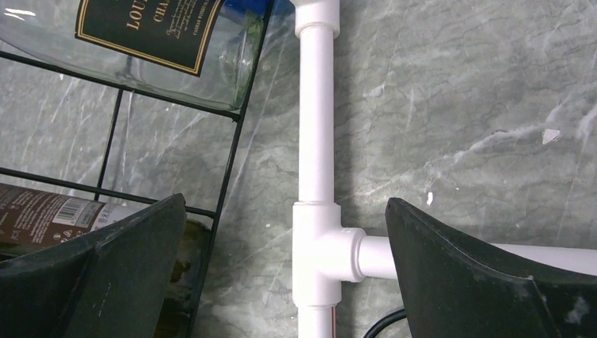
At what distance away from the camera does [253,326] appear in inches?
11.18

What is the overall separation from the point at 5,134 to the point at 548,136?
75.9 centimetres

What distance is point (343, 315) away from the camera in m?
0.245

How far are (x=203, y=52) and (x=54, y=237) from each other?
0.530ft

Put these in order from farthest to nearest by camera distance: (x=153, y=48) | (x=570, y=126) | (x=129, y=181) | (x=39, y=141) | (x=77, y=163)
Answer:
1. (x=39, y=141)
2. (x=77, y=163)
3. (x=129, y=181)
4. (x=153, y=48)
5. (x=570, y=126)

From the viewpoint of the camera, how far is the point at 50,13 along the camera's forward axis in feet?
0.708

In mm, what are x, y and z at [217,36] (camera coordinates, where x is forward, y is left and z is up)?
(232, 55, 90)

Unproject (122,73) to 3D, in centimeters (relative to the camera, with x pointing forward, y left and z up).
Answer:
(24.0, 12.5, 6.7)

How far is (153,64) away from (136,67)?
15mm

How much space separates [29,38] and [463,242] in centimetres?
28.3

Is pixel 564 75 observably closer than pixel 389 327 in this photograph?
Yes

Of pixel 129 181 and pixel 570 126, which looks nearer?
pixel 570 126

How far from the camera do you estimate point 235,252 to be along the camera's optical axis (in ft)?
0.987

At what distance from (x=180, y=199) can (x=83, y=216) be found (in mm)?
149

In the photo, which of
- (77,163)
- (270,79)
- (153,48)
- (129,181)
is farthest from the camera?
(77,163)

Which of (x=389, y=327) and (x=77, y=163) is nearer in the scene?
(x=389, y=327)

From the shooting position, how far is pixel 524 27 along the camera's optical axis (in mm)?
204

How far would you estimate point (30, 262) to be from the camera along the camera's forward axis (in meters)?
0.075

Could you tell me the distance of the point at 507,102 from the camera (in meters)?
0.205

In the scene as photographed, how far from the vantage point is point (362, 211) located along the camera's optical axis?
0.245 metres

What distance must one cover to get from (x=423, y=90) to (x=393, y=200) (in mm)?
119

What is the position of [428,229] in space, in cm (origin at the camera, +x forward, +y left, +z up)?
(10.6, -4.0, -1.9)

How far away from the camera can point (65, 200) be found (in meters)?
0.253
